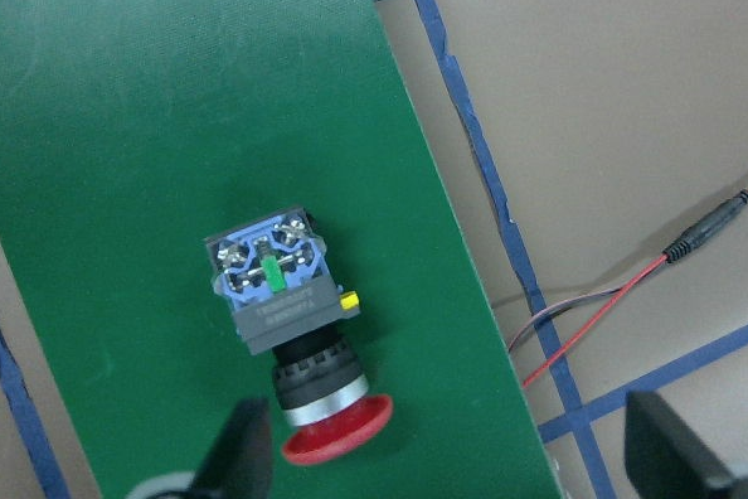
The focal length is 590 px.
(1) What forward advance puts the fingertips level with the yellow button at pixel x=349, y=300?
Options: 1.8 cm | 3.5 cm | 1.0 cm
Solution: 3.5 cm
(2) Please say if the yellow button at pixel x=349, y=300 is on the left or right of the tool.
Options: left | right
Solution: left
